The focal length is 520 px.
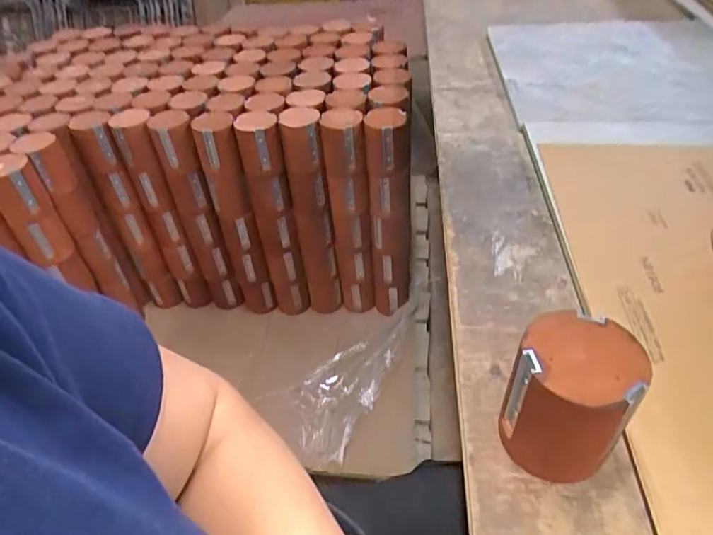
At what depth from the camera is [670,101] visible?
2.458ft

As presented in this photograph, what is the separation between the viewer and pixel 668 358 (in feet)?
1.389

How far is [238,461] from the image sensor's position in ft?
0.883

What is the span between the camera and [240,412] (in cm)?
29.1

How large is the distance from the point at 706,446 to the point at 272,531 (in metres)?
0.320

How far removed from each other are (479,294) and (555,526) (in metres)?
0.215

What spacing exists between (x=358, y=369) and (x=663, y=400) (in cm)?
70.1

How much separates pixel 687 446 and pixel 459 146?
0.412m

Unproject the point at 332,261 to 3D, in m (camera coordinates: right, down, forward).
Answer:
(-0.047, -0.012, 1.048)

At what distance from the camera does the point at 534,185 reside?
60.8 centimetres

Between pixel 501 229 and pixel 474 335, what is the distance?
143mm

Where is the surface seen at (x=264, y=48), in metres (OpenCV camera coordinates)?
(-0.149, -0.357, 0.856)

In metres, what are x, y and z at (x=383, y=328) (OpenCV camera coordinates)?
(0.056, 0.128, 1.110)

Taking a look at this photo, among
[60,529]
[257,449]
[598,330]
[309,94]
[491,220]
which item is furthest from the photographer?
[309,94]

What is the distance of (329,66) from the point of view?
86.3 cm

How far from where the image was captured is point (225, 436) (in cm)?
27.6

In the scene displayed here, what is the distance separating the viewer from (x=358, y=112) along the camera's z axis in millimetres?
817

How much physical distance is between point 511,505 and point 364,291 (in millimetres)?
753

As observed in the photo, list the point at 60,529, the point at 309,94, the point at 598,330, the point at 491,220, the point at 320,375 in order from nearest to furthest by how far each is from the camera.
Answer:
the point at 60,529, the point at 598,330, the point at 491,220, the point at 309,94, the point at 320,375

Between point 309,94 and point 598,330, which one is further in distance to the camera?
point 309,94

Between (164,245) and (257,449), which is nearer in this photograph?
(257,449)

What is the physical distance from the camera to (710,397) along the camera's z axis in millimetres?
404

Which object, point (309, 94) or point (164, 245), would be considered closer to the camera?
point (309, 94)
